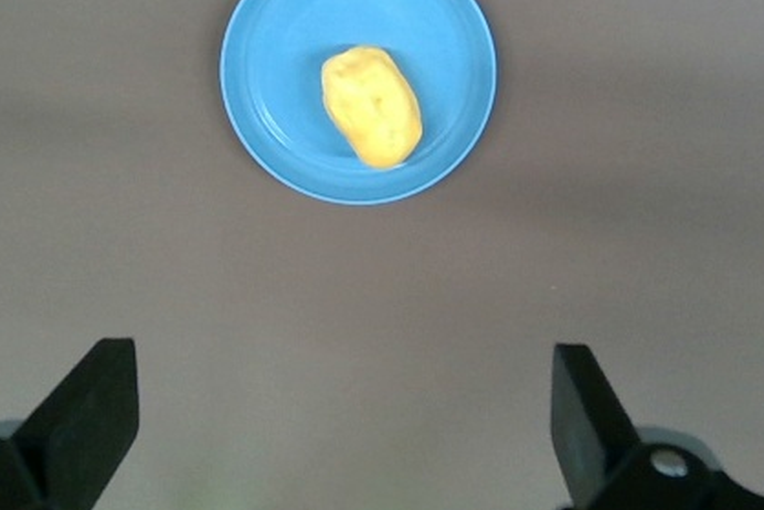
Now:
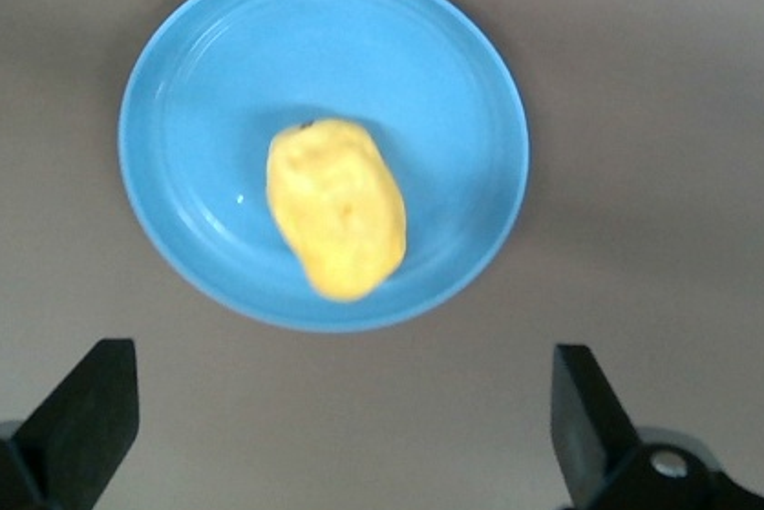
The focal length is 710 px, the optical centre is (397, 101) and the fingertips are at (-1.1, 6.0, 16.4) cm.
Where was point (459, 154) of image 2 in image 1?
[450, 64]
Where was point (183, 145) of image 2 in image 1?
[261, 80]
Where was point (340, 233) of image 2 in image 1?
[375, 115]
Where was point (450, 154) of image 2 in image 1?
[444, 65]
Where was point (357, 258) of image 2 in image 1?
[389, 133]
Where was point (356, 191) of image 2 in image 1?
[382, 85]
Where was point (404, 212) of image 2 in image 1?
[418, 106]
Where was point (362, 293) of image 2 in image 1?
[397, 160]
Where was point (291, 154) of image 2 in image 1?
[337, 68]
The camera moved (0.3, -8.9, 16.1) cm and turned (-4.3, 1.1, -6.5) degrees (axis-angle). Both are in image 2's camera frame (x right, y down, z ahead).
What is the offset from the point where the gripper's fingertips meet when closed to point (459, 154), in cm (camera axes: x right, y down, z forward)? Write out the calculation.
Same point in image 1: (450, 64)
Lens distortion: small
Without the rotation = (450, 64) rotated by (4.3, -1.1, 6.5) degrees = (444, 16)
Shift in y = 16 - 154 = -138 px
Pixels from centre = 16 - 101 = -85 px
Depth = (focal length * move down - pixels from centre * move ahead) / shift = (710 * (-8.9) - (-85) * 16.1) / (-138) = (-6319 - (-1368.5)) / (-138) = -4950.5 / (-138) = 35.9 cm
Right of the camera = (x - centre x) * depth / focal length = (459 - 397) * 35.9 / 710 = 3.1 cm
Down from the camera = (y - centre y) * depth / focal length = (154 - 101) * 35.9 / 710 = 2.7 cm
From the fingertips = (right, down, depth) - fingertips = (3.1, 2.7, 35.9) - (-1.1, 6.0, 16.4) = (4.2, -3.3, 19.5) cm
Would the fingertips close on that exact spot? no
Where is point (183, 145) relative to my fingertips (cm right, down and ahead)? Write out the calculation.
Same point in image 1: (261, 80)
Lens distortion: small
Without the rotation = (261, 80) rotated by (4.3, -1.1, 6.5) degrees = (252, 10)
Shift in y = 10 - 145 = -135 px
Pixels from centre = 10 - 101 = -91 px
Depth = (focal length * move down - pixels from centre * move ahead) / shift = (710 * (-8.9) - (-91) * 16.1) / (-135) = (-6319 - (-1465.1)) / (-135) = -4853.9 / (-135) = 36.0 cm
Right of the camera = (x - centre x) * depth / focal length = (183 - 397) * 36.0 / 710 = -10.9 cm
Down from the camera = (y - centre y) * depth / focal length = (145 - 101) * 36.0 / 710 = 2.2 cm
From the fingertips = (right, down, depth) - fingertips = (-10.9, 2.2, 36.0) - (-1.1, 6.0, 16.4) = (-9.8, -3.8, 19.6) cm
Would the fingertips close on that exact spot? no
